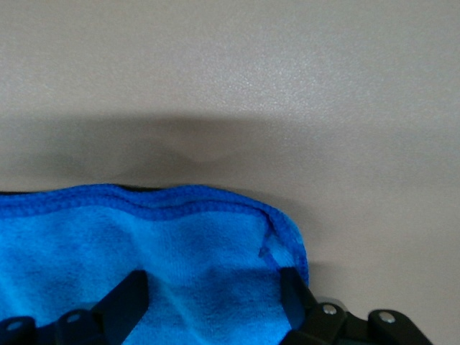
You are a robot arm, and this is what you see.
The towel at <211, 247> is located 1.2 inches from the end effector's fingertips.
